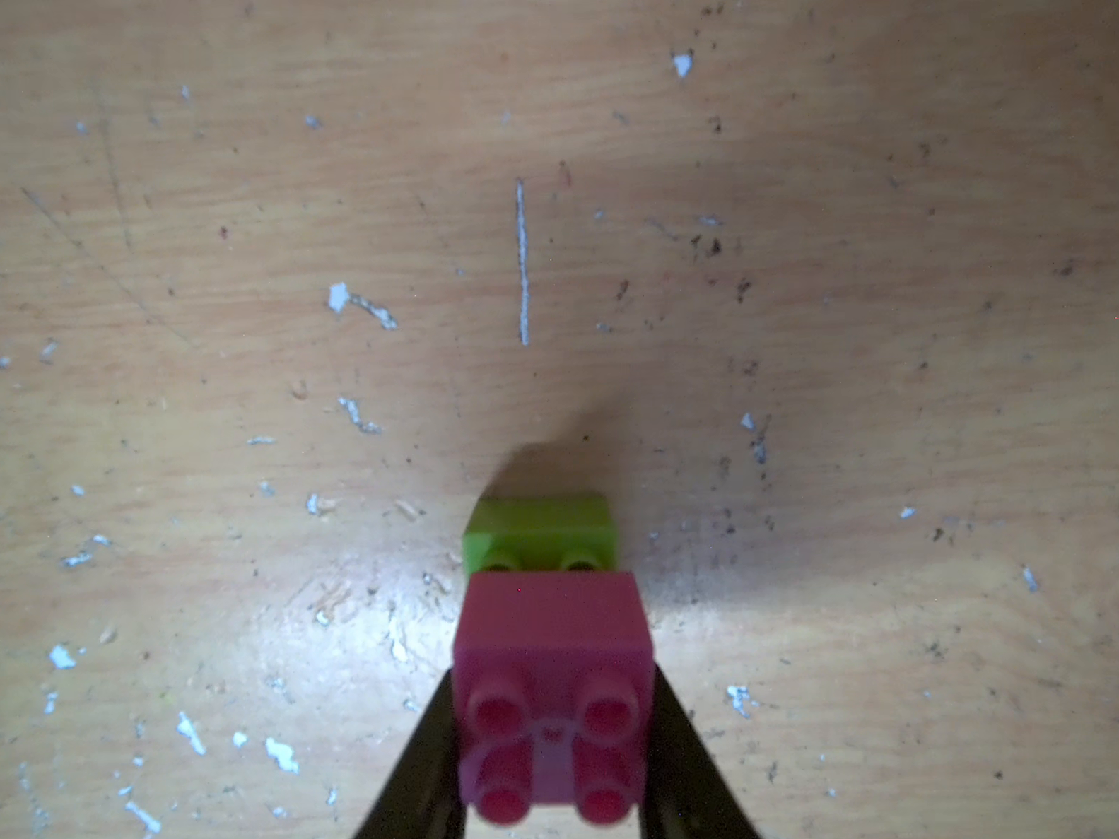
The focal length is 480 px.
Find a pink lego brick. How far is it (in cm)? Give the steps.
Position in the image: (553, 655)
Endpoints: (453, 697), (652, 697)
Apparent span = 652 − 453 = 199 px
Actual span ≈ 2.9 cm
Depth = focal length × actual span / apparent span = 480 × 2.9 / 199 = 7.0 cm
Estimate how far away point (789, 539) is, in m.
0.115
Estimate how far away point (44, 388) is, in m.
0.112
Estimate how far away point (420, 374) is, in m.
0.110
